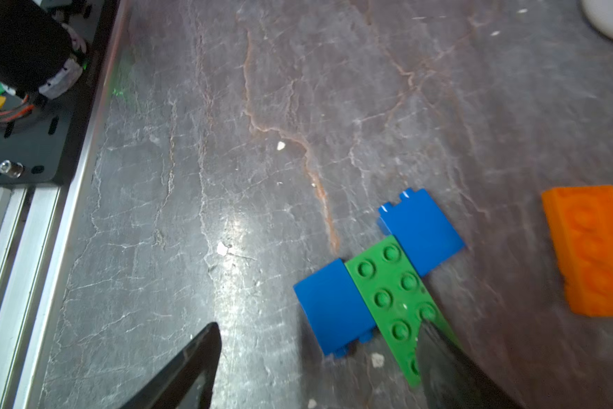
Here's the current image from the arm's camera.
Operator: Panning a tight window horizontally from the long orange brick near [586, 251] toward the green lego near [391, 288]: is that a pan to the right or left?
Robot: Left.
Operator: Suppose someone at the camera is told the long orange brick near [586, 251] is rightward of the blue lego near [335, 309]. Were they told the truth?
Robot: Yes.
